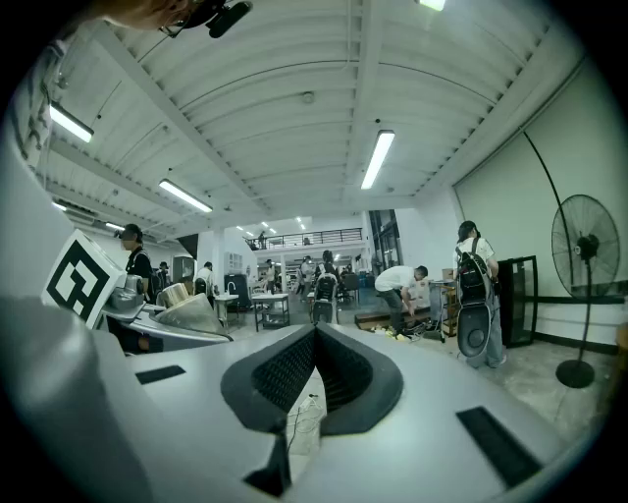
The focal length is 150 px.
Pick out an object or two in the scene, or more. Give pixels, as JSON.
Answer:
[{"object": "container", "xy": [191, 314]}]

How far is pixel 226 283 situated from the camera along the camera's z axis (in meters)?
3.56

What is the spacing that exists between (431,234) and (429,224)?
0.24m

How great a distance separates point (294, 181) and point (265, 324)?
10.250 ft

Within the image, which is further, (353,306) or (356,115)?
(353,306)

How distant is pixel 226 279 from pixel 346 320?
3200mm

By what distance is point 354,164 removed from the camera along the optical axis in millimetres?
2133

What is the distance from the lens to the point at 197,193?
7.803 ft

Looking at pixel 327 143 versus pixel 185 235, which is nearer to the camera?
pixel 327 143

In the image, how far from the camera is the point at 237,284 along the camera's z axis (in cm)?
358.6

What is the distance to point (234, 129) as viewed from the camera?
1335 millimetres

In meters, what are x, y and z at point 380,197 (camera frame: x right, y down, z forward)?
(1.594, -1.290, 3.366)

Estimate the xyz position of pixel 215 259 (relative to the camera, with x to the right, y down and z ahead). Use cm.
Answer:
(-259.4, 24.3, 343.2)

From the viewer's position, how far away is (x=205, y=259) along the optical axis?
12.030ft

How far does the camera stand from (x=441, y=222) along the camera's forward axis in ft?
8.44

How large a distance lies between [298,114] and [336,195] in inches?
79.08

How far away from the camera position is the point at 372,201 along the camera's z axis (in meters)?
3.40

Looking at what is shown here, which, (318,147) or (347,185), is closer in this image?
(318,147)
